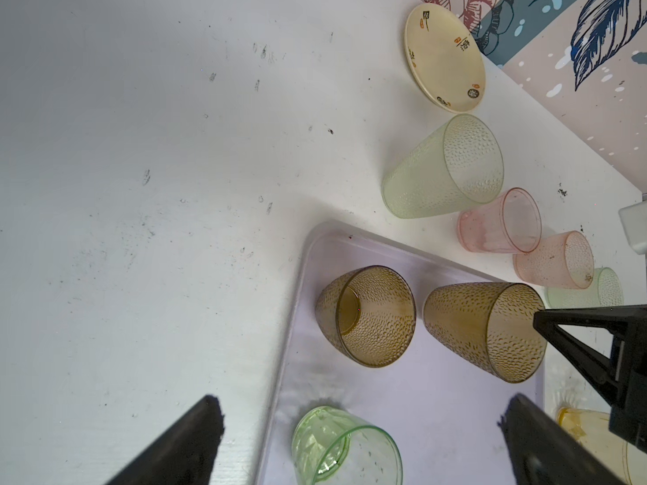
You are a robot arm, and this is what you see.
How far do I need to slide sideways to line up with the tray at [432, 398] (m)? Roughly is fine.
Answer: Looks like 0.08 meters right.
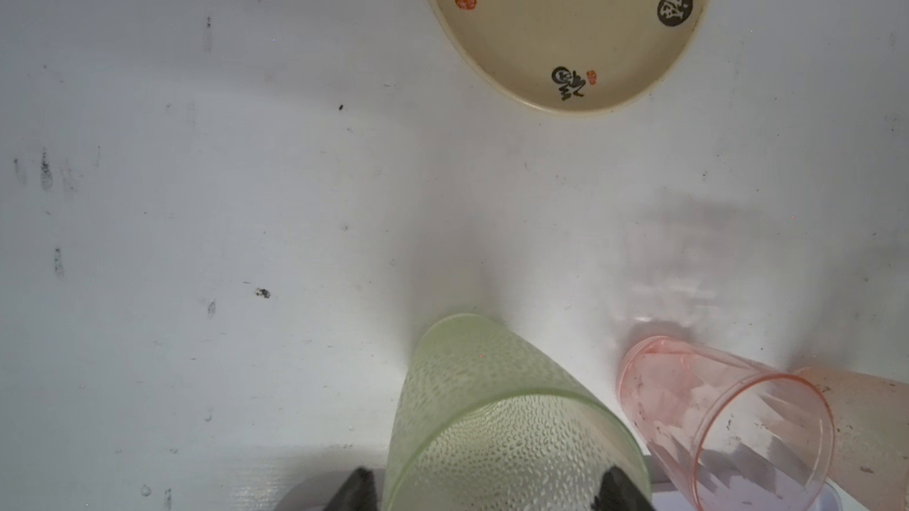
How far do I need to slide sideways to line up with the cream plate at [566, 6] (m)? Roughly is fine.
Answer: Looks like 0.04 meters right.
